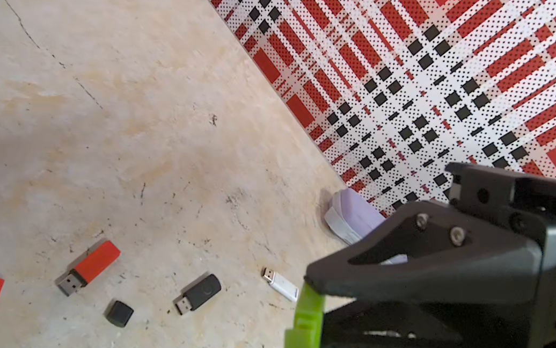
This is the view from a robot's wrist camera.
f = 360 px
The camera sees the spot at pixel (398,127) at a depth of 27.3 inches.
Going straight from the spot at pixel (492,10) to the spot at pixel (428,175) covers 11.4 inches.
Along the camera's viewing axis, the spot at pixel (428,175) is 27.7 inches out.
